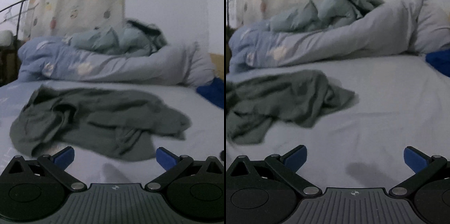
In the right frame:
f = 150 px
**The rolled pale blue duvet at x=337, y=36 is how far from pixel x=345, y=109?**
~45.4cm.

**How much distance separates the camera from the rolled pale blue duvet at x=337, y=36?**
~61.0cm.

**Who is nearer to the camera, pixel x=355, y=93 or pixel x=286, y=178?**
Pixel x=286, y=178.

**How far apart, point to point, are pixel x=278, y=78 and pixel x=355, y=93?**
~23.6cm.

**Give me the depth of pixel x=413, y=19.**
~61.3cm.

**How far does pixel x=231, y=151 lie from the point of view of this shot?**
~22.2cm.

